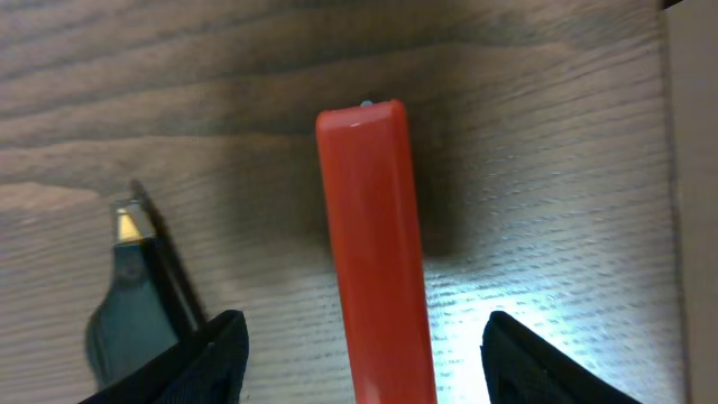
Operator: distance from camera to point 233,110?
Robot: 11.6 centimetres
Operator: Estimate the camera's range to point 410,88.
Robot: 10.9 centimetres
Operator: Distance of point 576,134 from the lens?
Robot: 10.6 centimetres
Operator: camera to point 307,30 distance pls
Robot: 10.9 centimetres
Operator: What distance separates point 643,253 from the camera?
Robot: 11.0 centimetres
